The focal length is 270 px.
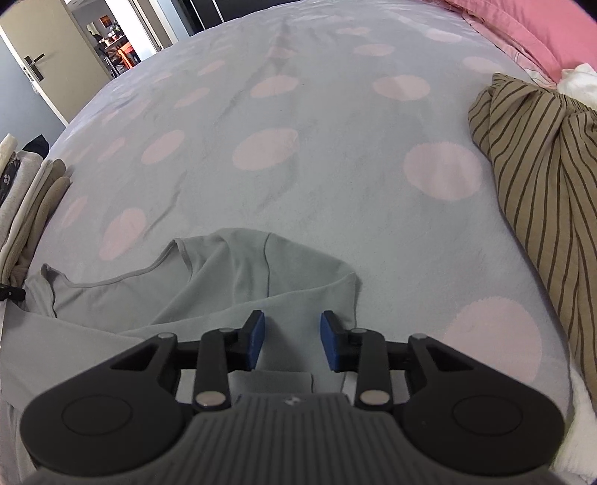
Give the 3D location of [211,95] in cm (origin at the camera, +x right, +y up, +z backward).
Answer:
(-13.5, 25.6, -39.4)

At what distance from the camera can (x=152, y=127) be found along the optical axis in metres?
0.40

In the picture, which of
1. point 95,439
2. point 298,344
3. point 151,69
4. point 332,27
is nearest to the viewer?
point 95,439

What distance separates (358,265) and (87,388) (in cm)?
16.2

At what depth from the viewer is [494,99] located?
183 mm

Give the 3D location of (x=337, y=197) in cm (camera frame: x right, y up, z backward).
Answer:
(3.4, 4.2, -21.3)

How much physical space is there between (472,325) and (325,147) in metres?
0.19

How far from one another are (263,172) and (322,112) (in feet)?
0.34

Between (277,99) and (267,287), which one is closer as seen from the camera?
(267,287)

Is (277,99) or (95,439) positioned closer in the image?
(95,439)

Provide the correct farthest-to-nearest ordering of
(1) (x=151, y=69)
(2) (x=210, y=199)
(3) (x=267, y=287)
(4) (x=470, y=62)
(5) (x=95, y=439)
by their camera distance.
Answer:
1. (1) (x=151, y=69)
2. (4) (x=470, y=62)
3. (2) (x=210, y=199)
4. (3) (x=267, y=287)
5. (5) (x=95, y=439)

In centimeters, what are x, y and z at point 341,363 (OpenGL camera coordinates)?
(1.7, -4.0, -9.4)

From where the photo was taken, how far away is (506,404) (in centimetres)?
4.4

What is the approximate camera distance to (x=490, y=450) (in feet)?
0.11

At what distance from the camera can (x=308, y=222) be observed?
8.19 inches

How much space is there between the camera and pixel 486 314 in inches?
5.39

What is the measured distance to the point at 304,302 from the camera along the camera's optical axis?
0.534 feet

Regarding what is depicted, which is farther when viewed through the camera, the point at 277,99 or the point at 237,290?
the point at 277,99

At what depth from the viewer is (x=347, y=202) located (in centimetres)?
20.8

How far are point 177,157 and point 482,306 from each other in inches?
13.62

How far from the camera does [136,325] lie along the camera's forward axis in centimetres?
19.9

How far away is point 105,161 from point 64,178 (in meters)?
0.11

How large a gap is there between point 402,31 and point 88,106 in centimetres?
120.7
